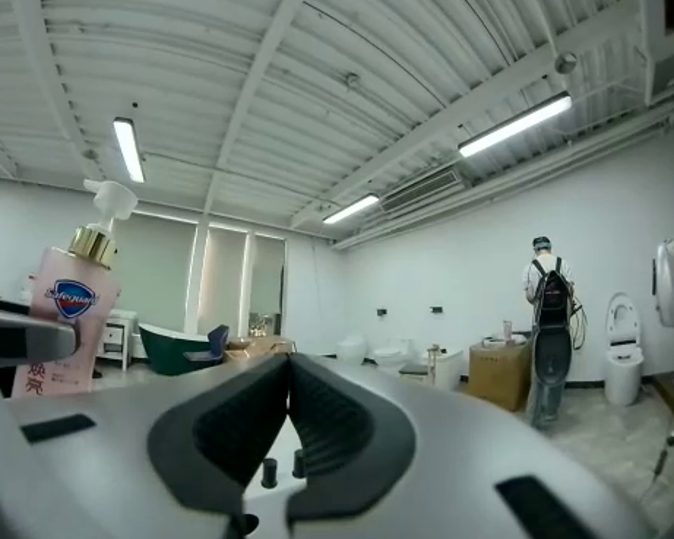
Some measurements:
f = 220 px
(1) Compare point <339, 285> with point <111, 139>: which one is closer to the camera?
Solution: Point <111, 139>
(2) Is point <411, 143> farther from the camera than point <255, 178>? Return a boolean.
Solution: False
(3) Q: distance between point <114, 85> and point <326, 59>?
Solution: Roughly 200 cm
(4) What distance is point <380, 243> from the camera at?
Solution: Roughly 471 cm
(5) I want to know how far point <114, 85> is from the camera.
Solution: Roughly 100 cm
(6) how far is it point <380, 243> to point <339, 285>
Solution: Roughly 141 cm
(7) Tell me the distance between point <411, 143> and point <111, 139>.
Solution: Roughly 363 cm
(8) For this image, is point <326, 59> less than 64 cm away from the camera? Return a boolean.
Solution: False
